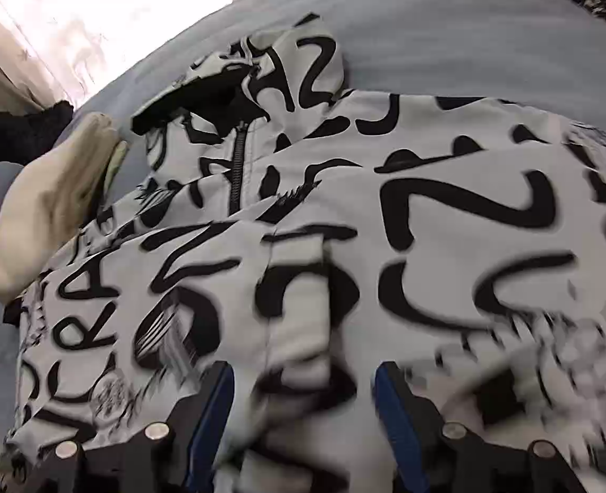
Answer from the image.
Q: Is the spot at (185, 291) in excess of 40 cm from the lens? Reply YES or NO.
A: NO
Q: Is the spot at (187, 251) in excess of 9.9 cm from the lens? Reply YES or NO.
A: YES
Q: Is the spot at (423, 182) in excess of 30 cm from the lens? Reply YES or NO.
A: NO
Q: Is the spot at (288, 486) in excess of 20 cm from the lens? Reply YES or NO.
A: NO
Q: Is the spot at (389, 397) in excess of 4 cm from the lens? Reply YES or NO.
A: YES
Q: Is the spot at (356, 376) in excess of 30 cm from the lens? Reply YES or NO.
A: NO
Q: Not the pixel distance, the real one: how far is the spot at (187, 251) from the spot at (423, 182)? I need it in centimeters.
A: 17.6 cm
